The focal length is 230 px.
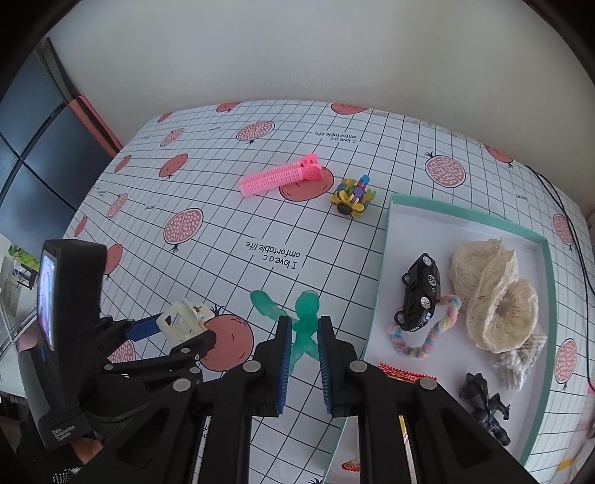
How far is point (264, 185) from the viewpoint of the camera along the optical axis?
279mm

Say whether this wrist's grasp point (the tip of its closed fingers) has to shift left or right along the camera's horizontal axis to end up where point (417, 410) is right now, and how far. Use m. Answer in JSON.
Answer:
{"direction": "right", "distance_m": 0.037}

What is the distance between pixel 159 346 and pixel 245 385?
0.707ft

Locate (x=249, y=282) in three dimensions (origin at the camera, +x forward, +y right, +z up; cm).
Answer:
(23.5, -5.5, -2.9)

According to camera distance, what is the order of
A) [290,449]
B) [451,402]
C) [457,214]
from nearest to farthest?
[451,402], [290,449], [457,214]

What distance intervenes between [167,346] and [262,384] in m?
0.206

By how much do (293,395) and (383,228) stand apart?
0.187 m

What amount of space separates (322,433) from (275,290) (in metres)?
0.148

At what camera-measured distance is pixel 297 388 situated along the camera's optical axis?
177mm

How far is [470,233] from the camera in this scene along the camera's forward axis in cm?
20.2

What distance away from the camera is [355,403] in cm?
6.2

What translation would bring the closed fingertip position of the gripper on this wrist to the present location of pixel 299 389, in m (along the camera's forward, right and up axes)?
(0.047, -0.004, -0.083)

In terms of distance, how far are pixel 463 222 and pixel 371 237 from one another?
11.3 cm

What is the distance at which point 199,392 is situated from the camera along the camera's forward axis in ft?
0.198

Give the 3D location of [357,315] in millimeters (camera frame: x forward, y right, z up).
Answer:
(197, 50, -55)

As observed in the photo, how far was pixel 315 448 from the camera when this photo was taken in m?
0.147

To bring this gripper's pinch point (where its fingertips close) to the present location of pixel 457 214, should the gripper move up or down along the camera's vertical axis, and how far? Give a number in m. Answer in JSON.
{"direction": "up", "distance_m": 0.081}

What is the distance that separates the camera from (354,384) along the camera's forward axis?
0.224 ft

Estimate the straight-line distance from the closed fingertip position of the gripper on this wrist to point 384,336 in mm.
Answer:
98

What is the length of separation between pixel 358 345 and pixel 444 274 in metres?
0.111

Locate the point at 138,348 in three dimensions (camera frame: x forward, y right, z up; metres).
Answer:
(0.215, -0.208, -0.119)

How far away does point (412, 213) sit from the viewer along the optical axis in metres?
0.231

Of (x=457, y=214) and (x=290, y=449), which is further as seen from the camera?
(x=457, y=214)

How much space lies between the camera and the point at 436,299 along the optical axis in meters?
0.163

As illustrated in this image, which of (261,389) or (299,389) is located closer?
(261,389)

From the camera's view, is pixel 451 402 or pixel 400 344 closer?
pixel 451 402

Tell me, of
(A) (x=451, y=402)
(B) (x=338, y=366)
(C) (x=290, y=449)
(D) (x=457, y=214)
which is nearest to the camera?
(A) (x=451, y=402)
